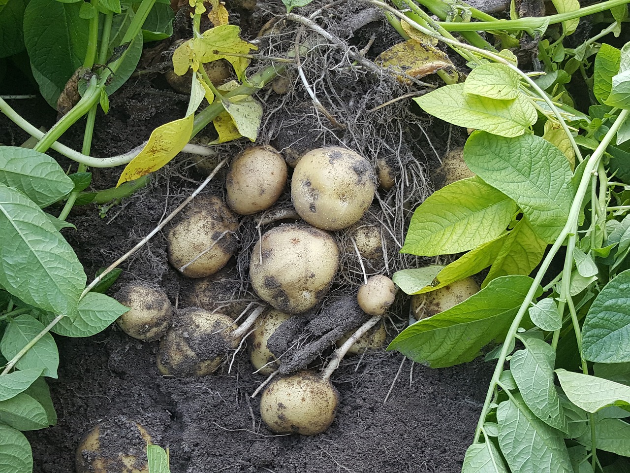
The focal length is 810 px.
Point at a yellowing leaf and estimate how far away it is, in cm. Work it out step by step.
Position in the image: (159, 149)
Endpoints: (116, 186), (194, 117)
Size in pixels = sqrt((194 - 116)^2 + (186 - 117)^2) = 104 px
Real size: about 7.2 cm
Distance from the camera = focal length * real size / size in pixels = 810 * 7.2 / 104 = 56.1 cm
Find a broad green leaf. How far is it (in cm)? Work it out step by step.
Position in the image: (464, 324)
Endpoints: (407, 356), (540, 289)
Size in pixels = sqrt((540 - 407)^2 + (356 - 289)^2) = 149 px
Real size: about 10.7 cm
Distance from the camera = focal length * real size / size in pixels = 810 * 10.7 / 149 = 58.2 cm
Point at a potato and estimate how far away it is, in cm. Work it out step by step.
Position in the image: (294, 267)
Endpoints: (261, 298), (328, 233)
Size in pixels = sqrt((328 - 261)^2 + (298 - 233)^2) = 93 px
Real size: about 7.3 cm
Distance from the camera = focal length * real size / size in pixels = 810 * 7.3 / 93 = 63.6 cm
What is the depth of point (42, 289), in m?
0.524
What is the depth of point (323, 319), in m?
0.643
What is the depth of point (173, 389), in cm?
63.3
